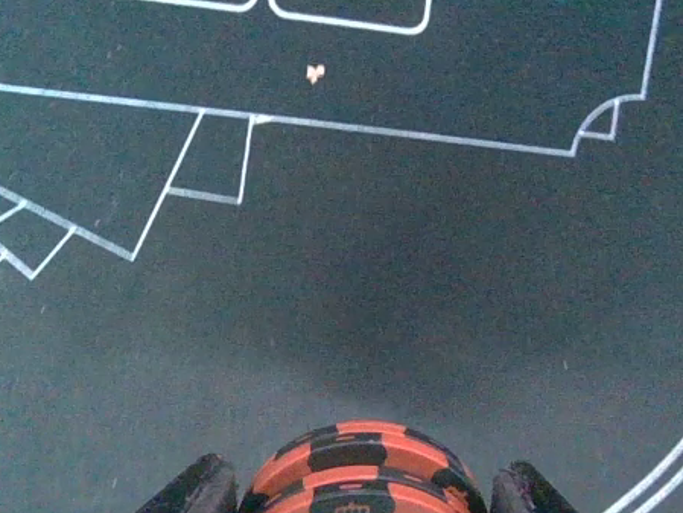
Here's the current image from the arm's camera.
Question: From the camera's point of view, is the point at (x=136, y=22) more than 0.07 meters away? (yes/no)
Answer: Yes.

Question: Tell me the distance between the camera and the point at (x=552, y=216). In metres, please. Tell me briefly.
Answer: It's roughly 0.132 meters from the lens.

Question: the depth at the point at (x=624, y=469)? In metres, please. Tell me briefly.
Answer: 0.140 meters, roughly.

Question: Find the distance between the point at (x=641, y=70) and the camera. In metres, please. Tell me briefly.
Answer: Depth: 0.130 meters.

